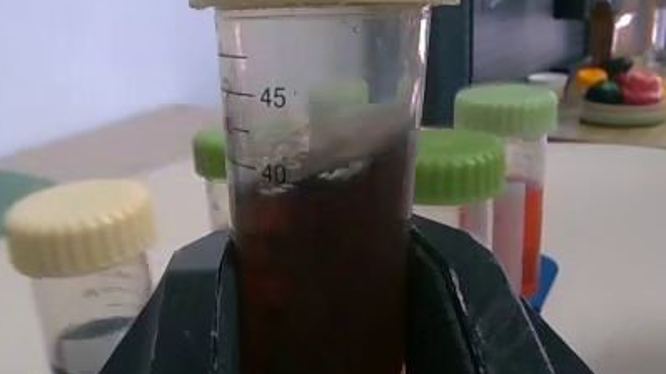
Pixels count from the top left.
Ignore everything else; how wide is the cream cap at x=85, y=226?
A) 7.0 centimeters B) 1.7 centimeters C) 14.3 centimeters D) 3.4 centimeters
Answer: D
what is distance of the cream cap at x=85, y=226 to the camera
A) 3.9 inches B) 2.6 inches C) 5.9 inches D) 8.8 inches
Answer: C
